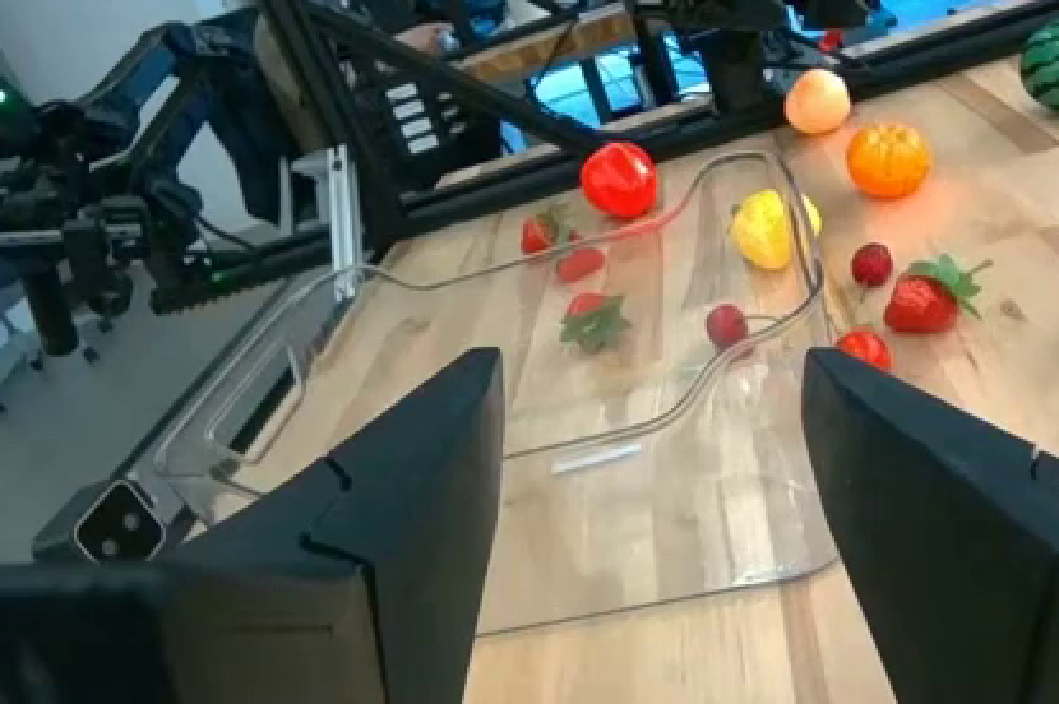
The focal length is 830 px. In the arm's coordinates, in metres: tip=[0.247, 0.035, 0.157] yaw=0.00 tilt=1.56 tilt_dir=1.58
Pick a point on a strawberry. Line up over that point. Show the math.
Strawberry: at (937, 286)
Spot straight below the gripper: below the picture
Gap right in the picture: about 0.108 m
Gap up in the picture: about 0.259 m
Picture right, in the arm's axes = (cos(yaw), sin(yaw)) = (cos(0.00), sin(0.00)) = (1.000, 0.000)
Picture up, in the arm's axes = (-sin(yaw), cos(yaw)) = (0.000, 1.000)
Move = gap right * picture right + gap up * picture up = 0.108 * (1.000, 0.000) + 0.259 * (0.000, 1.000) = (0.108, 0.259) m
Target = tip + move = (0.247, 0.035) + (0.108, 0.259) = (0.355, 0.294) m
Distance to move = sqrt(0.108^2 + 0.259^2) = 0.281 m
Lined up before moving (within 0.02 m)? 0.281 >= 0.02, so no
